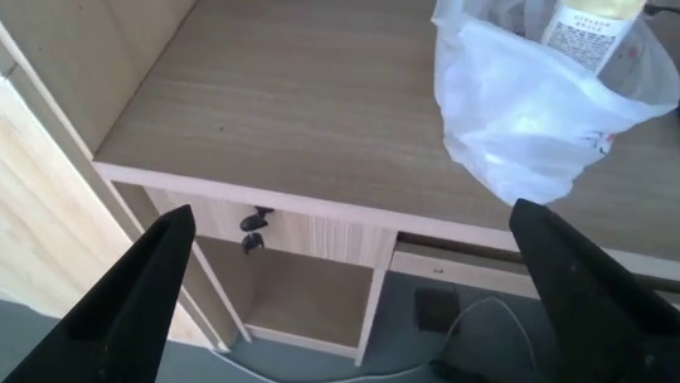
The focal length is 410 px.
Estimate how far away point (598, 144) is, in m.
0.374
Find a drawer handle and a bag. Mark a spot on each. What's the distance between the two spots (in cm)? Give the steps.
Drawer handle: pixel (253, 237), depth ≈ 46.5 cm
Bag: pixel (527, 102), depth ≈ 32.8 cm
Difference across the image ≈ 26.2 cm
Depth difference = 46.5 - 32.8 = 13.7 cm
Distance = sqrt(difference across the image^2 + depth difference^2) = sqrt(26.2^2 + 13.7^2) = 29.6 cm
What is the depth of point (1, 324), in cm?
109.1
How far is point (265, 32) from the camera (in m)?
0.534
